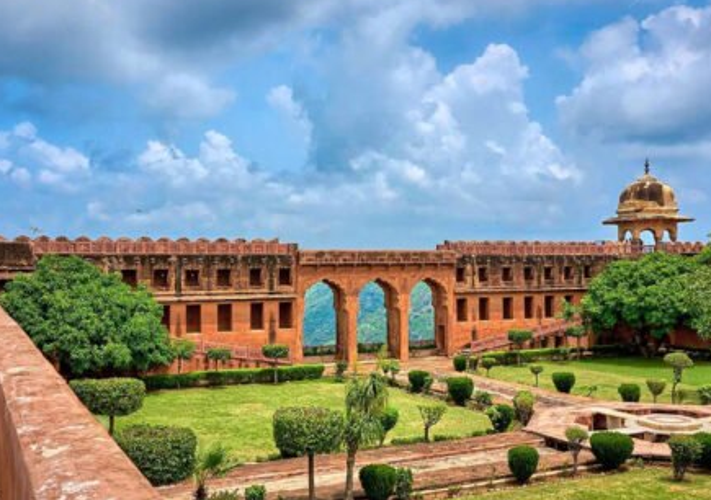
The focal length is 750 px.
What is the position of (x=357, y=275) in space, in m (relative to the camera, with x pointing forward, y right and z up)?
(36.54, 0.07, -1.25)

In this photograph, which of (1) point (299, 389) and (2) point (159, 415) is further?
(1) point (299, 389)

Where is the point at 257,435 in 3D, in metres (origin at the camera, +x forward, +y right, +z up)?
(21.35, -2.83, -5.35)

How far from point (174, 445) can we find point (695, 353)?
3113 centimetres

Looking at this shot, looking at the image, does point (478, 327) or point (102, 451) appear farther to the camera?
point (478, 327)

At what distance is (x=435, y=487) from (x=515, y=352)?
2142 centimetres

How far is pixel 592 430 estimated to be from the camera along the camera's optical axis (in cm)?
2205

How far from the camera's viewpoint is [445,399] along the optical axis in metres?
27.2

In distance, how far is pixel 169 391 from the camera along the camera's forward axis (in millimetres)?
29185

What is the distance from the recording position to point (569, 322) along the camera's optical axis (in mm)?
39951

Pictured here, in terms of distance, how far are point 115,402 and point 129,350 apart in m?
7.61

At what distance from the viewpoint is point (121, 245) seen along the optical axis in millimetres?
31614

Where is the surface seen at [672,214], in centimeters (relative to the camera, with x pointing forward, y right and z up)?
(4428, 1843, 202)

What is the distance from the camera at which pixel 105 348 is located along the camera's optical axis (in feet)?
84.8

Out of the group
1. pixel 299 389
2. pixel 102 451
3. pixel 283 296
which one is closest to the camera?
pixel 102 451

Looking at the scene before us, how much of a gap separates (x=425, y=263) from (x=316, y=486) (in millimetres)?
22839

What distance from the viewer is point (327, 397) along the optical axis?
27512 mm

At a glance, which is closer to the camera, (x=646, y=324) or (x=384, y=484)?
(x=384, y=484)

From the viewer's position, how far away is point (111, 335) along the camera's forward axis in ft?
86.7

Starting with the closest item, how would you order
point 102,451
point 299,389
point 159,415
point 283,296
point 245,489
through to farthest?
point 102,451
point 245,489
point 159,415
point 299,389
point 283,296

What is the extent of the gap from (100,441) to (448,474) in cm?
1524

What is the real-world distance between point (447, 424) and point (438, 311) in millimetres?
16332

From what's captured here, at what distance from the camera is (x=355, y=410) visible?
1525cm
